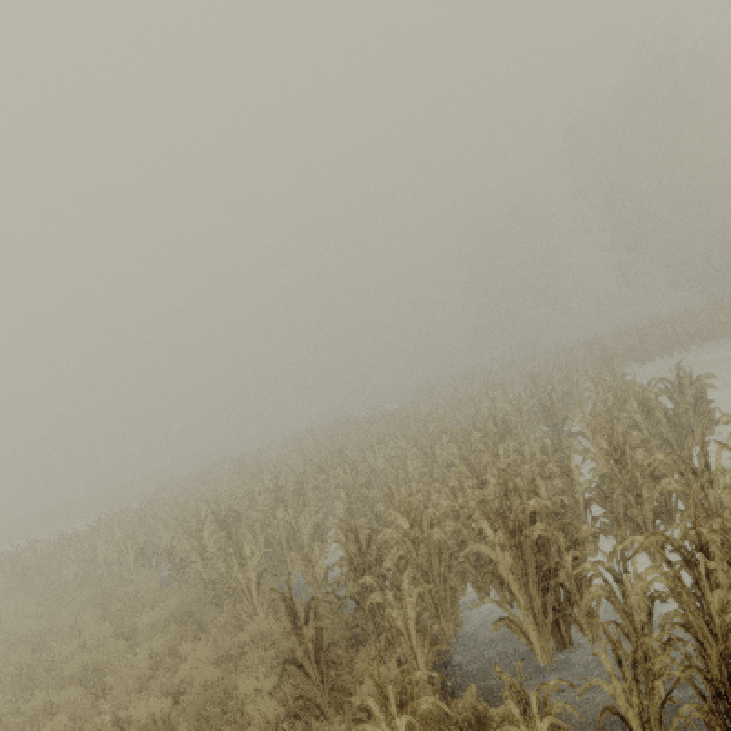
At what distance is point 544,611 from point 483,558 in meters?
1.62

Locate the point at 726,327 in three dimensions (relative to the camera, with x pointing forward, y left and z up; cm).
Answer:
(2773, -1657, 168)

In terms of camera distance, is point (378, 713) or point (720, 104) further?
point (720, 104)

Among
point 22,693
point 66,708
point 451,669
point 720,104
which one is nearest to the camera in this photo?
point 451,669

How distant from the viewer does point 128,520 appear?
20395 mm

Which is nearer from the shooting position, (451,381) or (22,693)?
(22,693)

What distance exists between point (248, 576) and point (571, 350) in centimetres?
2617

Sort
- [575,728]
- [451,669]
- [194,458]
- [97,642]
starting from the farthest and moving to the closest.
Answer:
1. [194,458]
2. [97,642]
3. [451,669]
4. [575,728]

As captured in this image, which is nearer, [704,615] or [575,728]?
[704,615]

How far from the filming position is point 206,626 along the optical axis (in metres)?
10.2

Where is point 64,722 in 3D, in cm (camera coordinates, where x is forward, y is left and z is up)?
(744, 401, -476)

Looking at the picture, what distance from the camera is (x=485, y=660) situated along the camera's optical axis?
22.7ft

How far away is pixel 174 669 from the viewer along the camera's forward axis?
28.7 feet

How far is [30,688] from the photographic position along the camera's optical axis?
9.63 metres

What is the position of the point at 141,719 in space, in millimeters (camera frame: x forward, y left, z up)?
(7193, 2870, -4527)

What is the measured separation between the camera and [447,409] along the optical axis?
25.4m

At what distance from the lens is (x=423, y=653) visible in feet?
21.6

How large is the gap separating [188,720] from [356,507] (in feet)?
17.0

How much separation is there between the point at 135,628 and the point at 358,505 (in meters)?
5.34
